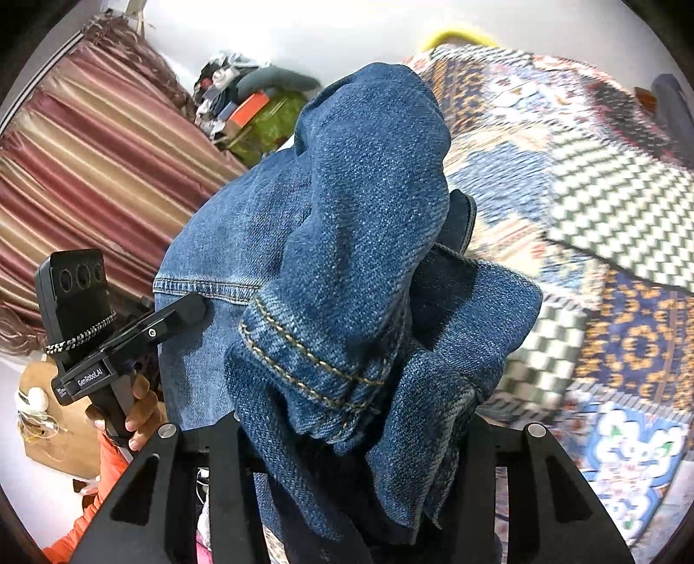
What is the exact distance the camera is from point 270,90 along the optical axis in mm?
1173

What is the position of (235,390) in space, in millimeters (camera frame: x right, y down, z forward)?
(-33, 27, 66)

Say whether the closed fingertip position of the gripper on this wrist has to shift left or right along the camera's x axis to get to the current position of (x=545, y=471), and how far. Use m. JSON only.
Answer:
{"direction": "right", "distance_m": 0.051}

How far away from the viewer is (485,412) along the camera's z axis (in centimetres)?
19.9

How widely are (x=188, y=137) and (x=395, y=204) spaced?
6.357 feet

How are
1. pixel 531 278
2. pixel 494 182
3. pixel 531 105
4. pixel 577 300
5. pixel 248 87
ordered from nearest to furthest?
pixel 577 300, pixel 531 278, pixel 494 182, pixel 531 105, pixel 248 87

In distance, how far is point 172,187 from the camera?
1.356 m

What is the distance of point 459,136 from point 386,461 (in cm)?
42.1

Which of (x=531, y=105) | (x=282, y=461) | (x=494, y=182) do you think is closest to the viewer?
(x=282, y=461)

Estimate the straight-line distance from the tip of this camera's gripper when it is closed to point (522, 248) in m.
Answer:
0.214

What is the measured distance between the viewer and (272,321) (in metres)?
0.065

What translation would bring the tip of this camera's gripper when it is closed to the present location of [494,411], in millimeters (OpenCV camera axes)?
(126, 69, 65)

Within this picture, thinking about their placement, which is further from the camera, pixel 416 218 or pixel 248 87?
pixel 248 87

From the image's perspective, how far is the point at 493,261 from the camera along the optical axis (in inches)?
9.55

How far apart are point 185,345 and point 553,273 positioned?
12.61 inches

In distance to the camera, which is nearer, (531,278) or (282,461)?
(282,461)

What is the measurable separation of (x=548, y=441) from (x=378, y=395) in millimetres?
58

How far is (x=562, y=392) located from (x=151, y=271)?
1.924 m

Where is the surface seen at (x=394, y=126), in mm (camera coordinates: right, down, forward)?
(14, -52, 71)

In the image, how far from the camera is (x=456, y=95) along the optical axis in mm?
383

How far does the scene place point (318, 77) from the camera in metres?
1.235

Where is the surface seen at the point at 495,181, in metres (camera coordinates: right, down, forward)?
(0.169, -0.131, 0.258)

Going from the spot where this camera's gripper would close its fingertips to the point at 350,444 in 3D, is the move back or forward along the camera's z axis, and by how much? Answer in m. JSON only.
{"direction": "back", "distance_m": 0.058}

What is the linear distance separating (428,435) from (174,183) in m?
1.903

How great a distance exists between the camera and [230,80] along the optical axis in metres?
1.085

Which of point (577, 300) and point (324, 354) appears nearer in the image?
point (324, 354)

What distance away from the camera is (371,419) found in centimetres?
7.2
